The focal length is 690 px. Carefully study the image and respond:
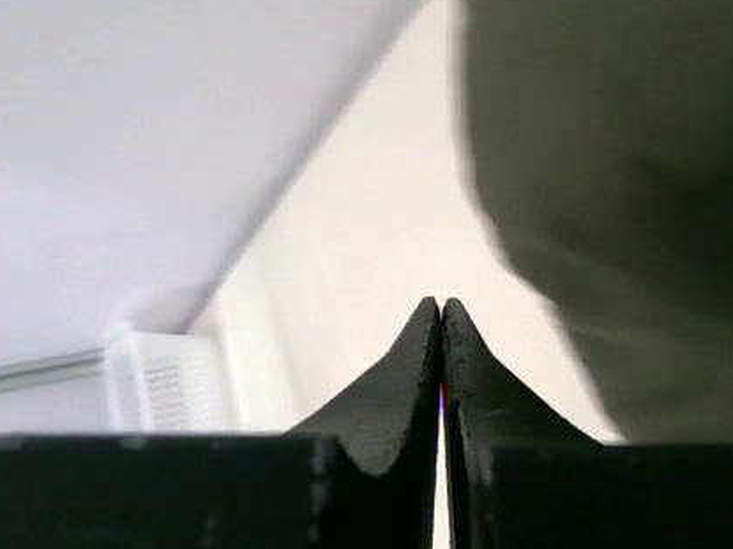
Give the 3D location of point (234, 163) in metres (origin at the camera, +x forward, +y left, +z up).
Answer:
(0.465, 0.089, 0.074)

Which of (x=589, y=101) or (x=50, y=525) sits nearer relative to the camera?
(x=50, y=525)

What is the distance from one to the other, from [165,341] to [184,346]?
0.078ft

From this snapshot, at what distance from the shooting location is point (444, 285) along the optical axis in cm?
44.7

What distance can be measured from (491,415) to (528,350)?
0.301 m

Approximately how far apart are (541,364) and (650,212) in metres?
0.173

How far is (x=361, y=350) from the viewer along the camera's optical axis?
1.793 ft

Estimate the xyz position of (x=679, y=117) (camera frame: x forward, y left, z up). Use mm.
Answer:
(201, -96, 49)

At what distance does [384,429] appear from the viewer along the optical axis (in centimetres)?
8.3

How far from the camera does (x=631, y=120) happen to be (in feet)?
0.700

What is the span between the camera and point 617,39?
212mm

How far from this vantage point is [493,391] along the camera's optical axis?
0.325ft

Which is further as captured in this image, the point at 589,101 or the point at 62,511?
the point at 589,101

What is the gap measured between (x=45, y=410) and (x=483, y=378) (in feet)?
3.001

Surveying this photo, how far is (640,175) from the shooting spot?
214 mm

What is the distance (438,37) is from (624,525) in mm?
390

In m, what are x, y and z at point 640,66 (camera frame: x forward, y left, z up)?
(0.207, -0.087, 0.067)

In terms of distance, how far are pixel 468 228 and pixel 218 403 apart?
504 mm

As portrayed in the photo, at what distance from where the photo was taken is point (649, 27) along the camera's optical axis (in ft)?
0.664

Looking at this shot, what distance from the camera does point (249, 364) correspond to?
2.495 ft
